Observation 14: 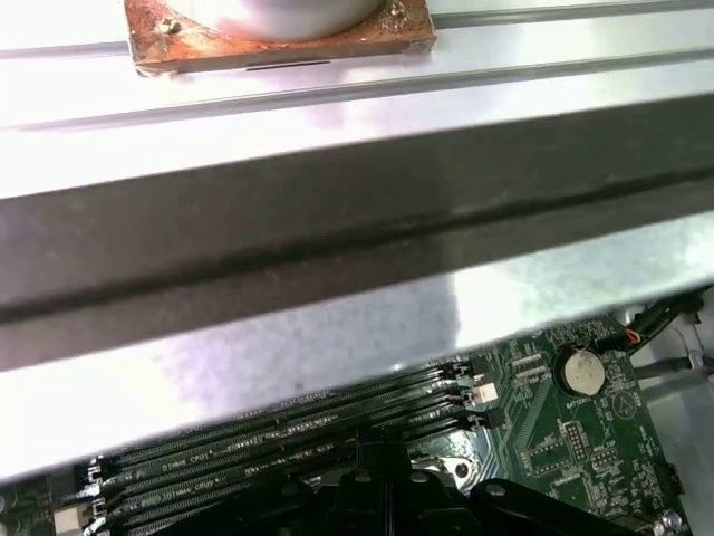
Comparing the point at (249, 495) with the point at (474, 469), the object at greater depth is the point at (474, 469).
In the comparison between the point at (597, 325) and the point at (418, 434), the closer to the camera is the point at (418, 434).
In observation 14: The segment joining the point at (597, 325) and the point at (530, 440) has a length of 6.4 centimetres.
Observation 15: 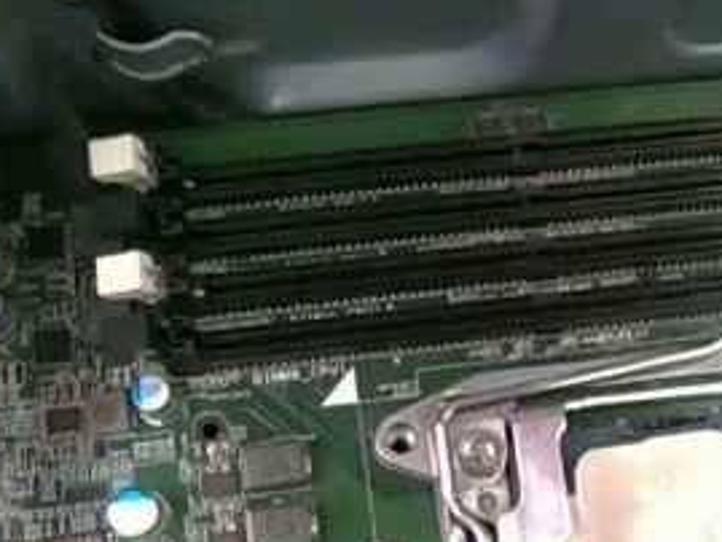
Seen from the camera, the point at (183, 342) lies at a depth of 17.5 centimetres.
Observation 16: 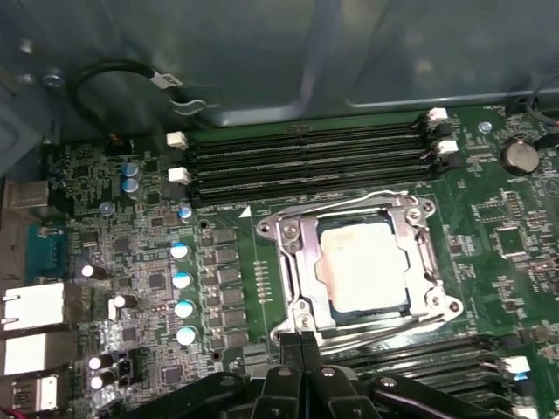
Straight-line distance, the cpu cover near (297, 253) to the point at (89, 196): 11.5 centimetres.
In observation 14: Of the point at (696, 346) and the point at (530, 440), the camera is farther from the point at (696, 346).
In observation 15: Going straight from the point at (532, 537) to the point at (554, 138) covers 7.4 centimetres.
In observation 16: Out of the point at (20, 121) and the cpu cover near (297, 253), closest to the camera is the point at (20, 121).
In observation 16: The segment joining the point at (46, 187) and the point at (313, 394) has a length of 14.6 centimetres.
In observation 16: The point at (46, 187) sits 15.9 centimetres from the camera.
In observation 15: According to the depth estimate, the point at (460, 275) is 19.0 centimetres from the camera.
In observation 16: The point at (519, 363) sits 16.1 centimetres from the camera.
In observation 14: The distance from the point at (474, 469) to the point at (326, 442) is 6.3 centimetres.
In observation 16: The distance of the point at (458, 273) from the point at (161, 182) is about 17.1 centimetres.
